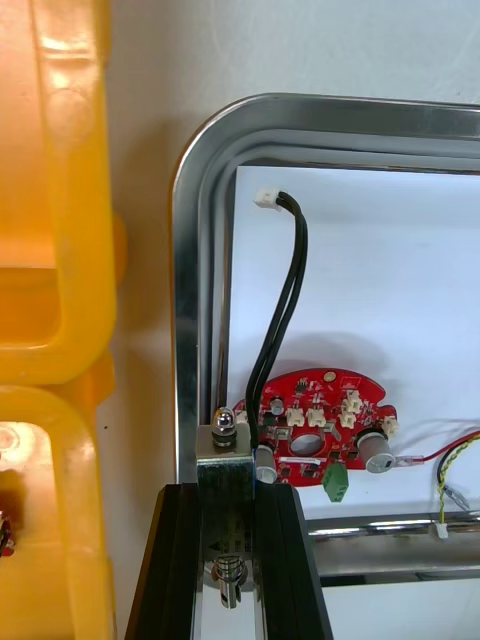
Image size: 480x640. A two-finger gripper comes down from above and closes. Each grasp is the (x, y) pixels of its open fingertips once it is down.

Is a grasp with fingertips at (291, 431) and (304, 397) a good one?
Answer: Yes

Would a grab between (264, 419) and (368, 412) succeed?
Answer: No

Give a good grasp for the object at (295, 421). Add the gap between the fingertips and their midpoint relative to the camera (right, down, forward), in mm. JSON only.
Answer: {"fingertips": [[302, 435], [308, 393]], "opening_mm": 29, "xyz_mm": [39, 54, 202]}

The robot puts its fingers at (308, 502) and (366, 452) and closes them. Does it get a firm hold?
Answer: No

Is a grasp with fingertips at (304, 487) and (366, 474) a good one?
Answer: Yes

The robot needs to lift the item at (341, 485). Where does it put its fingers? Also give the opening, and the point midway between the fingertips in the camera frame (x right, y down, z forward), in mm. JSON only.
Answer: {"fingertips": [[309, 475], [357, 481]], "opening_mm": 31, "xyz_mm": [60, 97, 226]}

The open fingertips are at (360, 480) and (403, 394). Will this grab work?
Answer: Yes

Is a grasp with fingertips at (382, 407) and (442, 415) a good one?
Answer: No

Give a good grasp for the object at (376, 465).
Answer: [[343, 439], [402, 446]]

